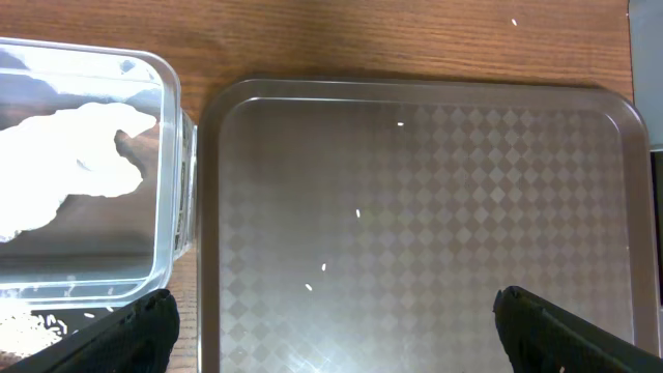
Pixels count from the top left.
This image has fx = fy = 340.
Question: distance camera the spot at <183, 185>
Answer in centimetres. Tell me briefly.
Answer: Estimated at 22.5 cm.

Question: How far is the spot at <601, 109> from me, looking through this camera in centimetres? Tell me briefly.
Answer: 32.8 cm.

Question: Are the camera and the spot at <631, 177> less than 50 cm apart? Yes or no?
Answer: Yes

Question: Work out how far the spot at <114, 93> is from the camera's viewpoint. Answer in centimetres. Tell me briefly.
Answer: Looks like 24.0 cm.

